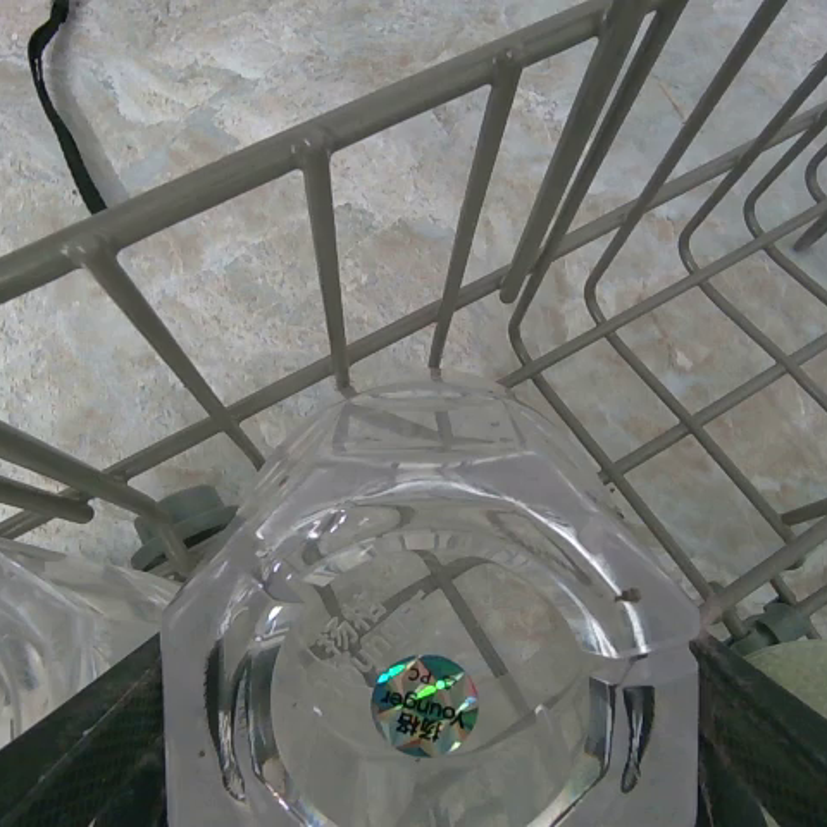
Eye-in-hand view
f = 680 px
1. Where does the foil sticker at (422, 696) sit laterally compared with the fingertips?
1 millimetre left.
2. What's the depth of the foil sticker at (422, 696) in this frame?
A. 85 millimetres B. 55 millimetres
A.
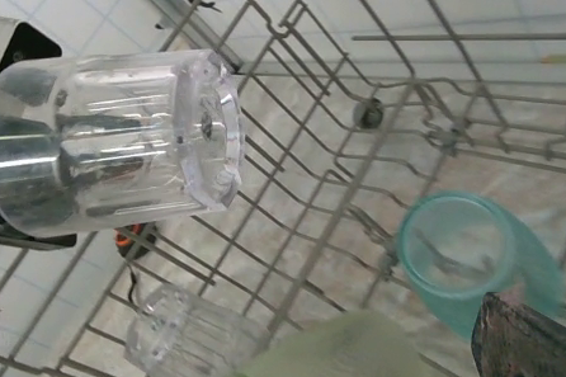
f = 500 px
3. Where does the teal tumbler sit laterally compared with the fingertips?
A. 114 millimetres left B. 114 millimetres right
B.
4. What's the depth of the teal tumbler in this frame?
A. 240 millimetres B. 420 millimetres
A.
